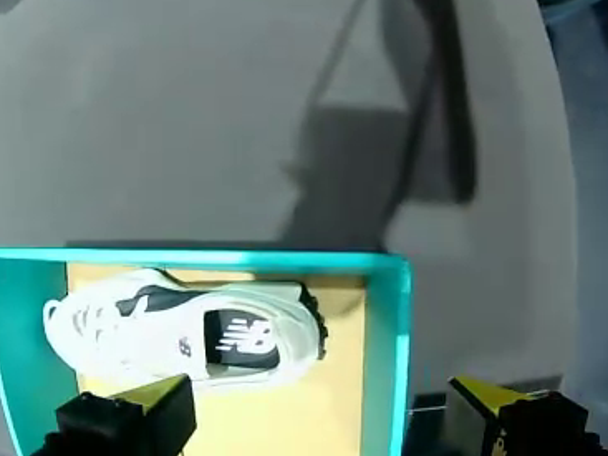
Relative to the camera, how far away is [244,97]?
0.373 meters

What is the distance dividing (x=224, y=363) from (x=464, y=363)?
10.27 inches

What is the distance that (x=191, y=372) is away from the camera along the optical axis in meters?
0.251

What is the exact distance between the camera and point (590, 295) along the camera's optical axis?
0.429m

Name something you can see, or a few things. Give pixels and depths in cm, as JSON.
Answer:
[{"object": "shoe", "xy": [184, 329], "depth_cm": 25.5}, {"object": "box", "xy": [390, 358], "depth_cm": 23.5}]

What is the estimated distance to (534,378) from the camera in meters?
0.341

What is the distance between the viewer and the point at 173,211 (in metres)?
0.366

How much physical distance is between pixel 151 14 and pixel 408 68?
0.351m

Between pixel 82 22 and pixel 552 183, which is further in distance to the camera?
pixel 82 22

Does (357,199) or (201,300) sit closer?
(201,300)

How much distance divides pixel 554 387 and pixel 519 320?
0.123 m

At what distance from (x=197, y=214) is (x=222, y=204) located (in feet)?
0.096

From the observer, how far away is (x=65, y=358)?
11.22 inches

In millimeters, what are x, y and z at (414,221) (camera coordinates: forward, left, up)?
(358, -117, 8)

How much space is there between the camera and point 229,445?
338 mm

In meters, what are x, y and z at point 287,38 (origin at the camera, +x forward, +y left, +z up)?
(0.377, 0.024, 0.226)

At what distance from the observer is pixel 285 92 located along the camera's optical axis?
1.221ft

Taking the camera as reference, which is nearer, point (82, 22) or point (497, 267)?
point (497, 267)
